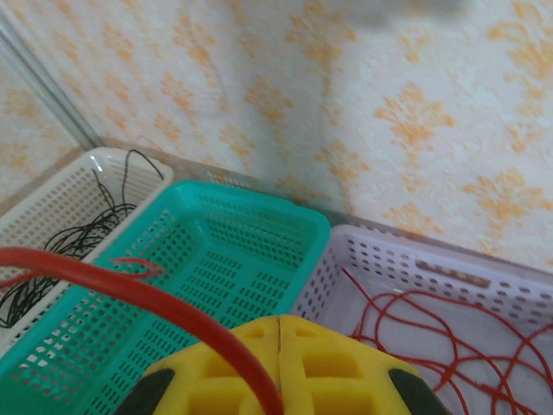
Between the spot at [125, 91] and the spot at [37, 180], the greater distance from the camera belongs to the spot at [37, 180].
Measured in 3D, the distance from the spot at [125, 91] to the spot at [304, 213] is 323 mm.
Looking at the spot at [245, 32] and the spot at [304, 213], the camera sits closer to the spot at [245, 32].
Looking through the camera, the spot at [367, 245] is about 368 mm away.
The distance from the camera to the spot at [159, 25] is 341 mm.
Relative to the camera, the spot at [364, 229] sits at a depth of 369 mm.
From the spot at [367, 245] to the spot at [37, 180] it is 634 mm.
